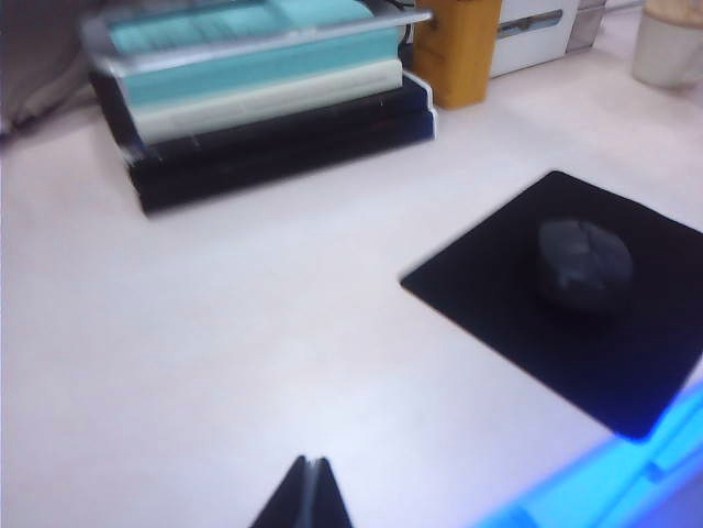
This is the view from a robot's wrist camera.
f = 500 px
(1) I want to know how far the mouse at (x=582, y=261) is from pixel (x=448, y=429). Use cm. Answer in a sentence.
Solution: Measured point to point, the mouse at (x=582, y=261) and pixel (x=448, y=429) are 14.7 cm apart.
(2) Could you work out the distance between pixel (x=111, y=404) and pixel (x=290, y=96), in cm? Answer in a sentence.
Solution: Between pixel (x=111, y=404) and pixel (x=290, y=96), the distance is 29.5 cm.
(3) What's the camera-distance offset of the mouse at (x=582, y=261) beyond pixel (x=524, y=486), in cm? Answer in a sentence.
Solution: The additional distance from the camera to the mouse at (x=582, y=261), beyond pixel (x=524, y=486), is 8.0 cm.
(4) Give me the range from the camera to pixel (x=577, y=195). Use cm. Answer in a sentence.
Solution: The distance from the camera to pixel (x=577, y=195) is 44.2 cm.
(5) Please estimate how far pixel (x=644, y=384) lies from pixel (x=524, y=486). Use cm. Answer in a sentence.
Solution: As the crow flies, pixel (x=644, y=384) to pixel (x=524, y=486) is 10.6 cm.
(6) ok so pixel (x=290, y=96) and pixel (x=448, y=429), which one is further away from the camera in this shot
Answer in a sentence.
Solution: Comparing pixel (x=448, y=429) and pixel (x=290, y=96), the more distant object is pixel (x=290, y=96).
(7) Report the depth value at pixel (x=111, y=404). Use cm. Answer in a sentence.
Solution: In camera coordinates, pixel (x=111, y=404) has a depth of 28.8 cm.
